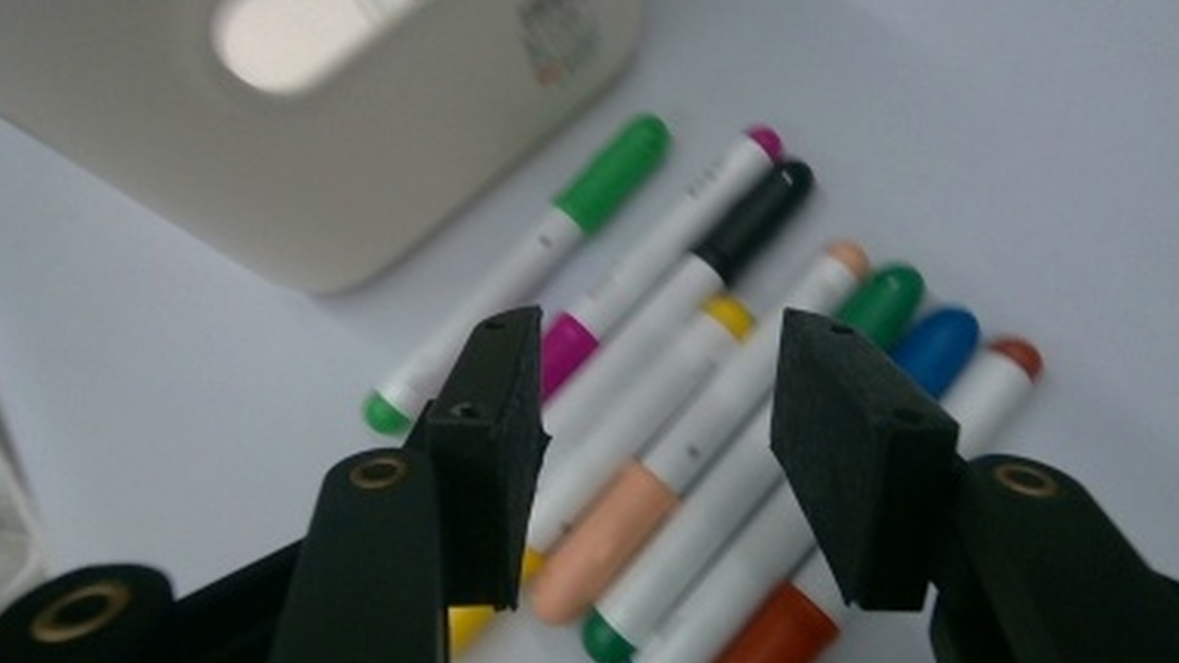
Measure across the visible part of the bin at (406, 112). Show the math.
Actual size ~ 15.0 cm
Edge pixels: (4, 118), (569, 118)
Size in the image = 569 - 4 = 565 px
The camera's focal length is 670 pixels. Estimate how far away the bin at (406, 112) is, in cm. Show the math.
Depth = focal length * actual size / size in the image = 670 * 15.0 / 565 = 17.8 cm
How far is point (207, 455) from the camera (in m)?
0.222
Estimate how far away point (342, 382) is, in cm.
22.3
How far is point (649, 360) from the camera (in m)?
0.193
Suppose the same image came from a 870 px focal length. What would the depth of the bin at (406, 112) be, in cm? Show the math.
Depth = focal length * actual size / size in the image = 870 * 15.0 / 565 = 23.1 cm
